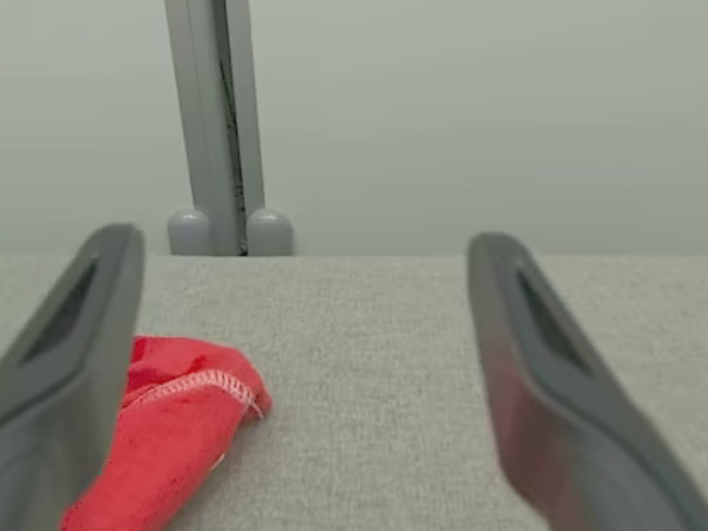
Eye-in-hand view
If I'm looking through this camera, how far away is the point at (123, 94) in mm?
Estimated at 656 millimetres.
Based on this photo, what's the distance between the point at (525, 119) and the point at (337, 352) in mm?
Looks like 367 millimetres.
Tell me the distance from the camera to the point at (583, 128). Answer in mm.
Close to 646 millimetres.
